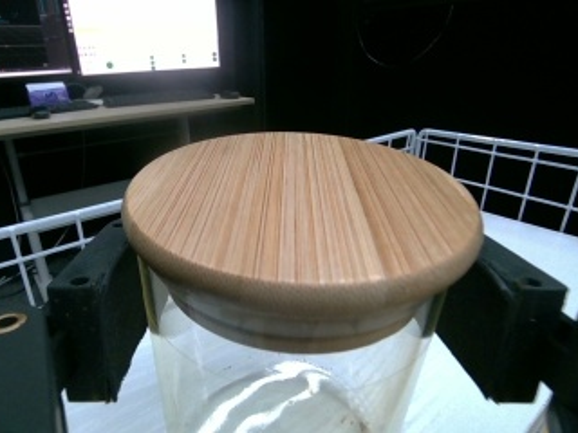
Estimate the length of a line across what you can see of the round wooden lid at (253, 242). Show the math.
Physical span ~ 5.0 cm
Opposite edges: (130, 242), (481, 242)
Apparent span = 481 - 130 = 351 px
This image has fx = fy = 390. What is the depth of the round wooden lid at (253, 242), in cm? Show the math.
Distance from the camera = focal length * physical span / apparent span = 390 * 5.0 / 351 = 5.6 cm
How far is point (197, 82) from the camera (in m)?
1.804
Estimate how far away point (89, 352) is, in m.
0.069
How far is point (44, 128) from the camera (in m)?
1.185
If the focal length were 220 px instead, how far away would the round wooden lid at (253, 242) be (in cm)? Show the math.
Distance from the camera = focal length * physical span / apparent span = 220 * 5.0 / 351 = 3.1 cm
